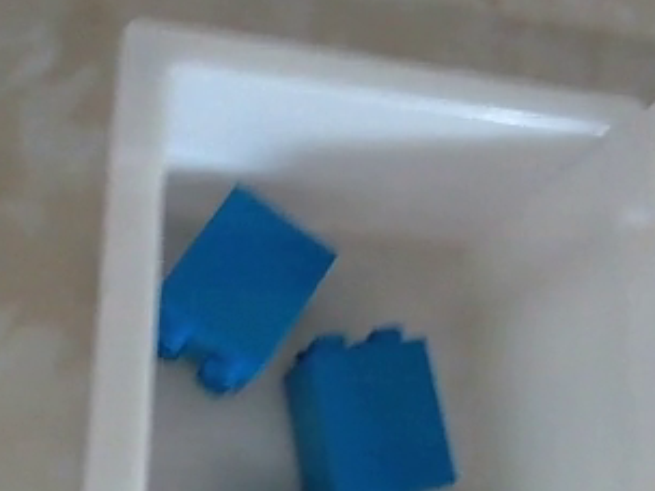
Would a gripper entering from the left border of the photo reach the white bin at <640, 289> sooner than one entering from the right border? No
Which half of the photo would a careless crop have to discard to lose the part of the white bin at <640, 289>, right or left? Right
